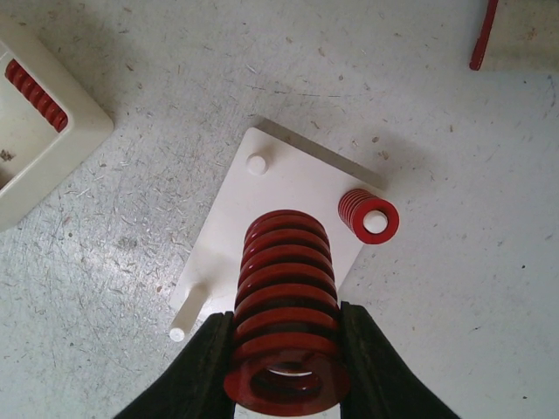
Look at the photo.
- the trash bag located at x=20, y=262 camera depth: Not visible
- smaller spring pixel: x=368, y=217
- farther object (the surface at x=37, y=382 | the large spring located at x=285, y=283): The surface at x=37, y=382
- the desk located at x=437, y=105 observed depth: 263 millimetres
